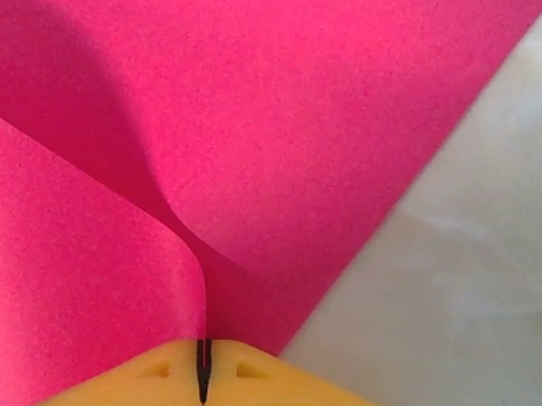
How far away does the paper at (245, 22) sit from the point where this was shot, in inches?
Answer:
approx. 3.7 inches
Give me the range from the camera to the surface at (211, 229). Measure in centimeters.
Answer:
approx. 9.8 centimeters
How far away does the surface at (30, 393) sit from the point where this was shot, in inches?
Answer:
approx. 4.2 inches
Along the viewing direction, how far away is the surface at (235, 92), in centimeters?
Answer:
approx. 9.5 centimeters
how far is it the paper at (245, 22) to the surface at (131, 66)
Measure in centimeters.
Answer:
approx. 2.2 centimeters
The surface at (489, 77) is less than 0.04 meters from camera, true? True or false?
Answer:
false
